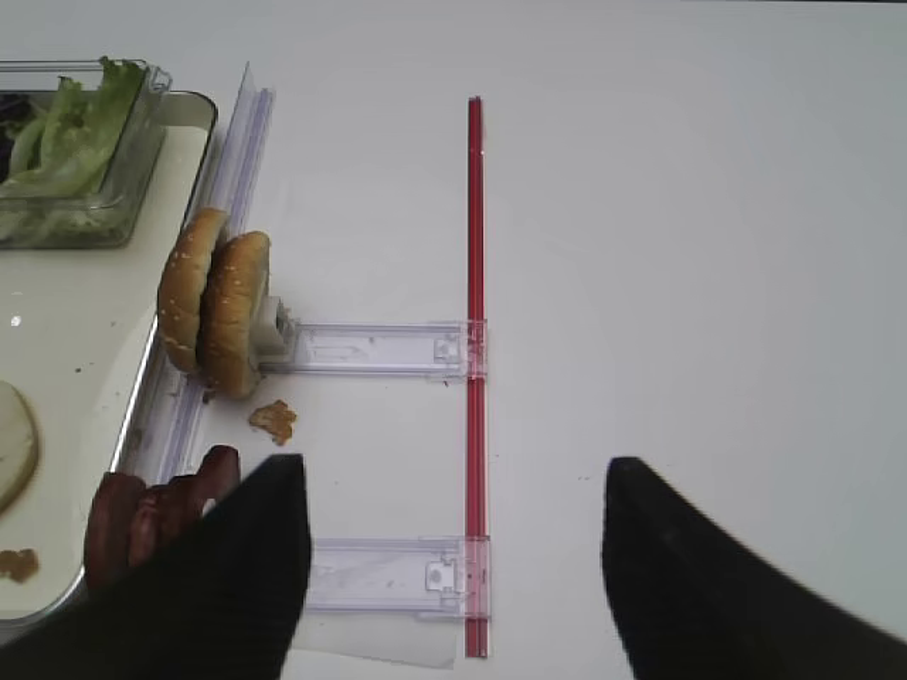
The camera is 14.3 inches above the tabletop.
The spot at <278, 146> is 0.0 inches above the tabletop.
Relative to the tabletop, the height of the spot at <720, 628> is 11.2 inches.
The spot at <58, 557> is 0.0 inches above the tabletop.
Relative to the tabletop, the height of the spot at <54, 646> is 11.4 inches.
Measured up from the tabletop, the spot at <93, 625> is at 11.3 inches.
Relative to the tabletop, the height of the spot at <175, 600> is 11.1 inches.
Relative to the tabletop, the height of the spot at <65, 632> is 11.3 inches.
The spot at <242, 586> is 10.7 inches above the tabletop.
